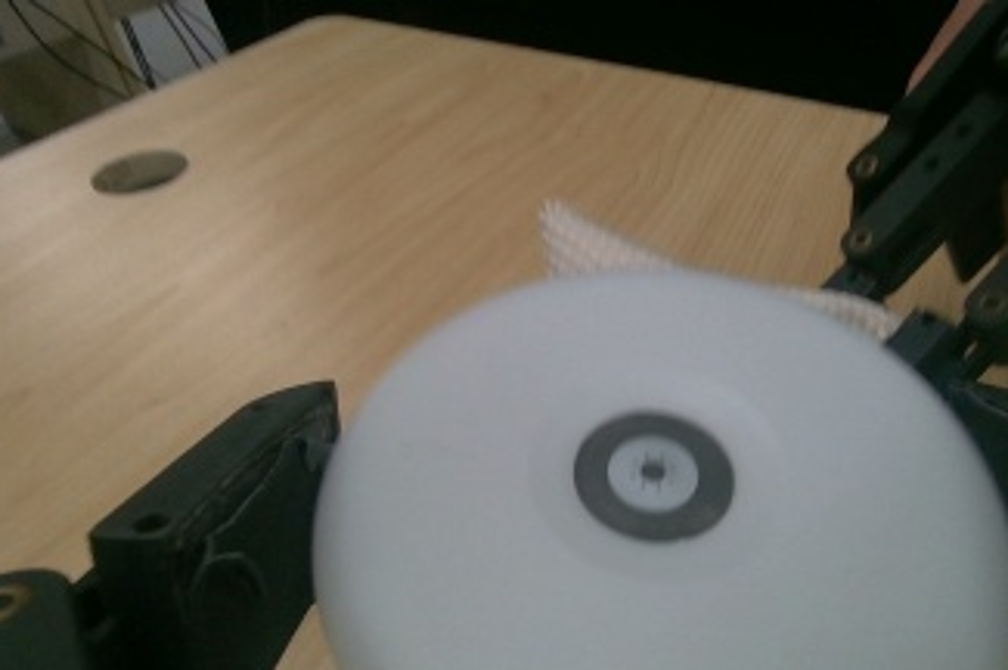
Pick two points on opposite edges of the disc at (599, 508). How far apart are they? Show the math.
Real size ≈ 7.3 cm
Edge pixels: (321, 508), (1000, 508)
Apparent size = 1000 - 321 = 679 px
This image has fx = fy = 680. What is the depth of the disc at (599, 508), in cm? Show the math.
Depth = focal length × real size / apparent size = 680 × 7.3 / 679 = 7.3 cm
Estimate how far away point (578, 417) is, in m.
0.08
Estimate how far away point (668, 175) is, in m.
0.36
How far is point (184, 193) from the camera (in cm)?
35.8
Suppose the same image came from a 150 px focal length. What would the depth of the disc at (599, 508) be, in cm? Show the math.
Depth = focal length × real size / apparent size = 150 × 7.3 / 679 = 1.6 cm
